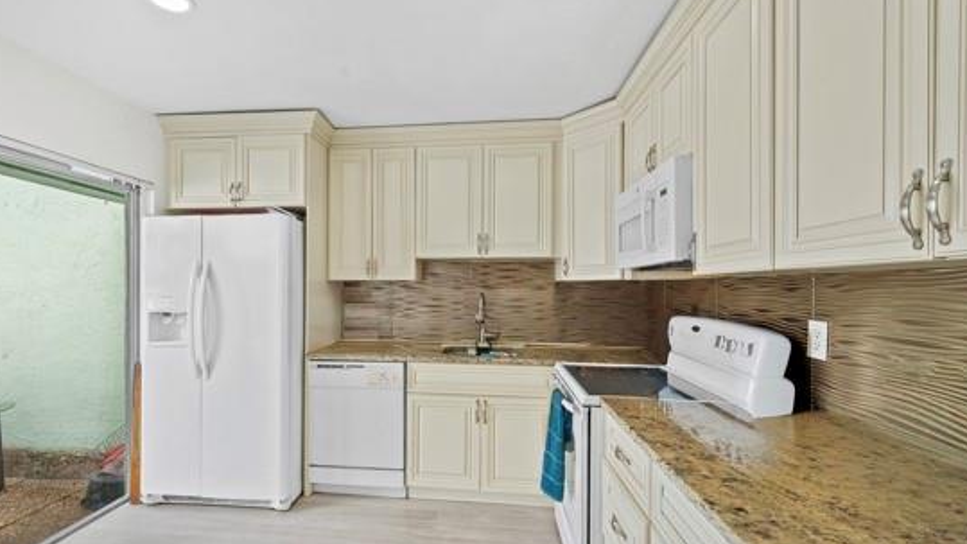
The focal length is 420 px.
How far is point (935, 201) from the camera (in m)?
0.722
